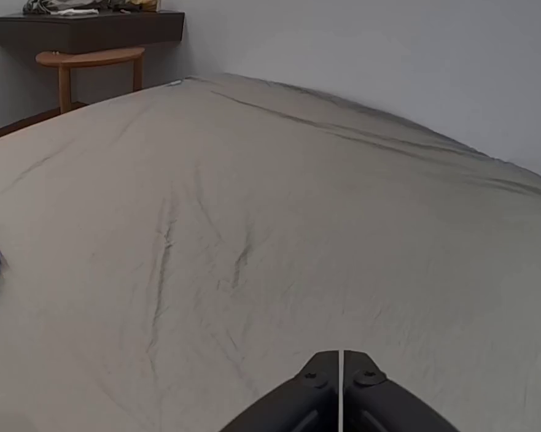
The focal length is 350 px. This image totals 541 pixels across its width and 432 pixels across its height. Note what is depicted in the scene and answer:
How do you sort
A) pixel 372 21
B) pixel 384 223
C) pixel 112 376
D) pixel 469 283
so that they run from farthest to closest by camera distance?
pixel 372 21, pixel 384 223, pixel 469 283, pixel 112 376

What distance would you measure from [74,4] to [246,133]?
3.911ft

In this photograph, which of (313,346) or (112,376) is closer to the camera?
(112,376)

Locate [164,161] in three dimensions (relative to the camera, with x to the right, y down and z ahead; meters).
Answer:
(-0.230, -0.114, 0.726)

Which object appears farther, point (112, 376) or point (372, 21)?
point (372, 21)

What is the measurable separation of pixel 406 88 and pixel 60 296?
3.987ft

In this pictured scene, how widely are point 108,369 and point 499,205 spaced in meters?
0.90

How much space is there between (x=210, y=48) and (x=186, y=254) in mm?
1276

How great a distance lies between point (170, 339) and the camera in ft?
1.25

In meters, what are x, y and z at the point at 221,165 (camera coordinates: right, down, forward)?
(-0.106, -0.105, 0.738)

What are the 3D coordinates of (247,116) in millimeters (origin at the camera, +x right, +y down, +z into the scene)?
(-75, -293, 1016)

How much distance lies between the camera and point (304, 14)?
1.21m

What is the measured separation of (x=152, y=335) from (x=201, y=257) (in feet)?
0.49

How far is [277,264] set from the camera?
0.51 m

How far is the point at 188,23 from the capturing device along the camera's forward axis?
147.0cm

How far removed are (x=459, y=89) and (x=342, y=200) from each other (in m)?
0.76

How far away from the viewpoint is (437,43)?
1024mm

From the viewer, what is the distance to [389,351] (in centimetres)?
39.4

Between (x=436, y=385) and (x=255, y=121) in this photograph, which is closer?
(x=436, y=385)

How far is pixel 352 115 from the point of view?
117.1 cm

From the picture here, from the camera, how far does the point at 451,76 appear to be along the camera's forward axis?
1049 mm

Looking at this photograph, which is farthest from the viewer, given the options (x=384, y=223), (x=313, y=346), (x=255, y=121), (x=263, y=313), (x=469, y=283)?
(x=255, y=121)

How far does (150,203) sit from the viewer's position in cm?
59.6
